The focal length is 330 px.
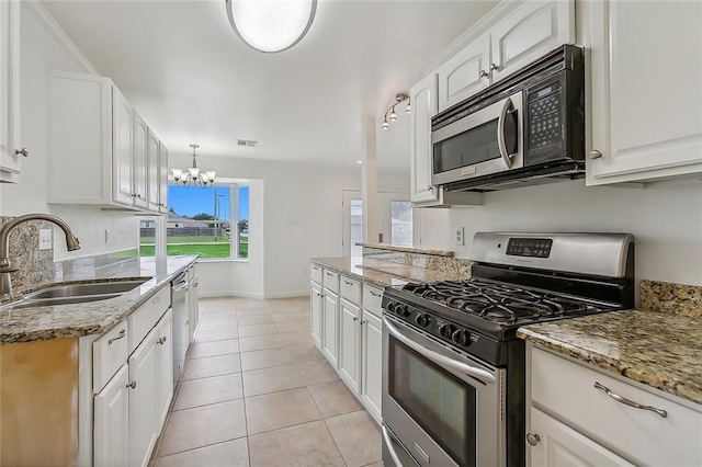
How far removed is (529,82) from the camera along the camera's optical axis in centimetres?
133

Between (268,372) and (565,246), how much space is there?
8.06 ft

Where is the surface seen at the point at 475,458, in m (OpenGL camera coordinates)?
(0.42, -0.76, -1.10)

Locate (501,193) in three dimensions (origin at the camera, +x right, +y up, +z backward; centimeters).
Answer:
(89, 24, -192)

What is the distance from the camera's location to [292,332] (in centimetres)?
389

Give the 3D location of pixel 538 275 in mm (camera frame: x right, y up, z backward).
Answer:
(891, -201, -1549)

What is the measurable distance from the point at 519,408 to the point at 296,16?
1.89 m

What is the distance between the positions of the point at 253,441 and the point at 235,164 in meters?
4.54

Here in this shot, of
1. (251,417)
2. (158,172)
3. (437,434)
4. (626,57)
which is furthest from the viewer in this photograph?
(158,172)

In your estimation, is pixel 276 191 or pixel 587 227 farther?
pixel 276 191

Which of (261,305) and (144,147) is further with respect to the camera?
(261,305)

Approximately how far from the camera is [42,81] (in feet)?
6.30

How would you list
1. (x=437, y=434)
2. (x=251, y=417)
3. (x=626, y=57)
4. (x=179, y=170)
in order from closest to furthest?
1. (x=626, y=57)
2. (x=437, y=434)
3. (x=251, y=417)
4. (x=179, y=170)

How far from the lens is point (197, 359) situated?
310 cm

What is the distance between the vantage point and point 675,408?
0.69 metres

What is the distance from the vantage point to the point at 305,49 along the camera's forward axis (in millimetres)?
2229

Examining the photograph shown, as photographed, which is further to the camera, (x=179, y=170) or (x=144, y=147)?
(x=179, y=170)

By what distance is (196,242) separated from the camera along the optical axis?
5941 millimetres

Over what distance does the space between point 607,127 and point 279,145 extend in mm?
4117

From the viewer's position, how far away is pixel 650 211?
1.24 m

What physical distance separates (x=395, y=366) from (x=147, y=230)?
5.32 meters

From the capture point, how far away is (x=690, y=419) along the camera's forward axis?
67 centimetres

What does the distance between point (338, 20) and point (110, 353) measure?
2.01m
